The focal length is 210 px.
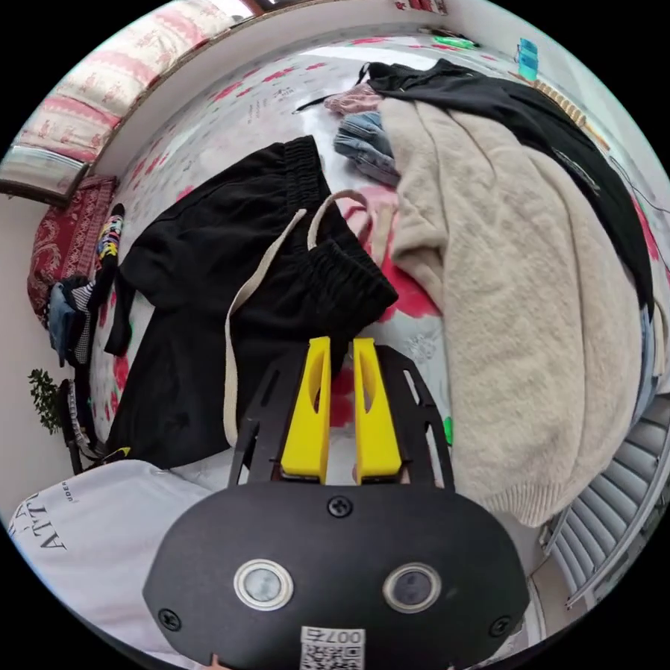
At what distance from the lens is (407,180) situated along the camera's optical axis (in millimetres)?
192

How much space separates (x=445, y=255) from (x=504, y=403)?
0.506ft

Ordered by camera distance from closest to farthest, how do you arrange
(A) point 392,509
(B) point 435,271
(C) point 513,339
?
1. (A) point 392,509
2. (C) point 513,339
3. (B) point 435,271

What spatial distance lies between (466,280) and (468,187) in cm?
10.4

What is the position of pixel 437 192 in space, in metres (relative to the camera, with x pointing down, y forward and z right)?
(-0.152, 0.178, 0.109)

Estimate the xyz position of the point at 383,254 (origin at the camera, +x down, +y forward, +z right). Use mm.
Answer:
(-96, 236, 57)

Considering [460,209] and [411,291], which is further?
[411,291]

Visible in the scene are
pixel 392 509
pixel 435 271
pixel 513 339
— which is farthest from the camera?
pixel 435 271

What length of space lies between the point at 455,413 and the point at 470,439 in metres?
0.032

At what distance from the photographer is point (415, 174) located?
182mm

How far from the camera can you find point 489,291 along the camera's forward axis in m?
0.161

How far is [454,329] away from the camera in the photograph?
18.7cm

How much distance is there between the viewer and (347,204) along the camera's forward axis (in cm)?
25.9

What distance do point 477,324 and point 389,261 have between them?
0.403 ft

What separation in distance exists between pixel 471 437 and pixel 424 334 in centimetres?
11.9

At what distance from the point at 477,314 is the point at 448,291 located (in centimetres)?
3.6

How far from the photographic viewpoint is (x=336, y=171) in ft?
0.899

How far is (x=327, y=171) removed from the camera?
27.8 centimetres

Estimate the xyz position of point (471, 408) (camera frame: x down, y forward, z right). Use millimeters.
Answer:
(71, 171, 134)

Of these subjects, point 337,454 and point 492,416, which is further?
point 337,454

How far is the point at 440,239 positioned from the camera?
180 millimetres

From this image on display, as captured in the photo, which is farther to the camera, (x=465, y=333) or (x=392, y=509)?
(x=465, y=333)

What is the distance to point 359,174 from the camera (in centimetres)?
26.2
